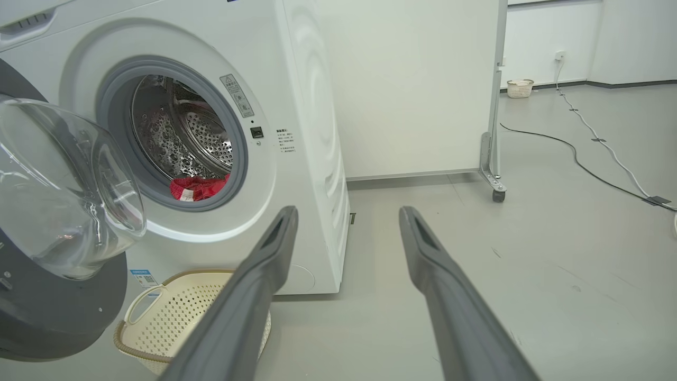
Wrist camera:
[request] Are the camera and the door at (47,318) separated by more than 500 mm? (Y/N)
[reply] N.
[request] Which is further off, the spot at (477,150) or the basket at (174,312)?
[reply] The spot at (477,150).
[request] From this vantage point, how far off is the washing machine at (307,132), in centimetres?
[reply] 49.1 cm.
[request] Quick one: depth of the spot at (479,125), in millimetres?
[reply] 992 mm.
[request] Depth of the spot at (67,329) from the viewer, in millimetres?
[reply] 289 mm.
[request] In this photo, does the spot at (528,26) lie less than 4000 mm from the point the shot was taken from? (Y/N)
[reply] Y.
